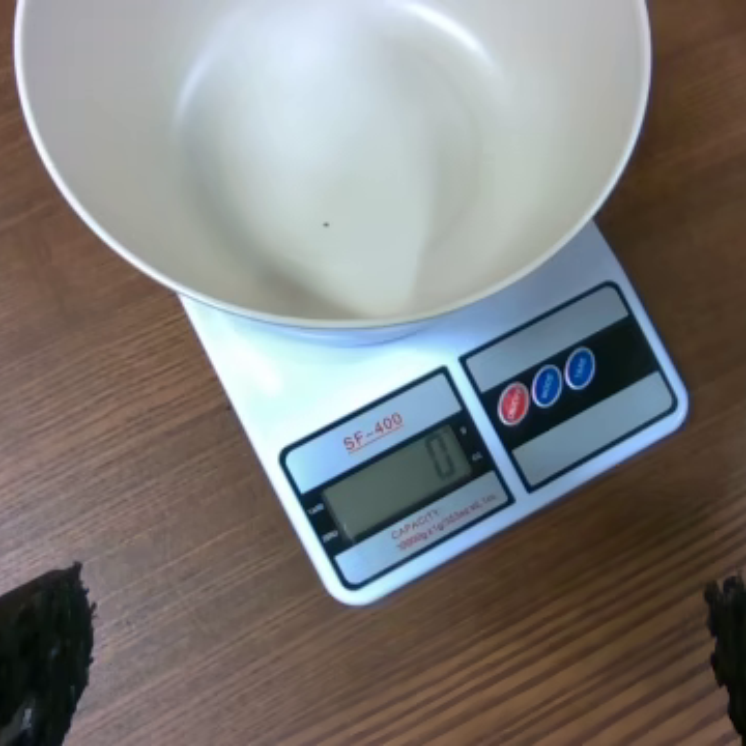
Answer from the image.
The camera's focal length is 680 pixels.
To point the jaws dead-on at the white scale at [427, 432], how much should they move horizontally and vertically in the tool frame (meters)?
0.004 meters to the right / 0.053 meters down
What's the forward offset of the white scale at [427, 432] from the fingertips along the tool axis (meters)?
0.138 meters
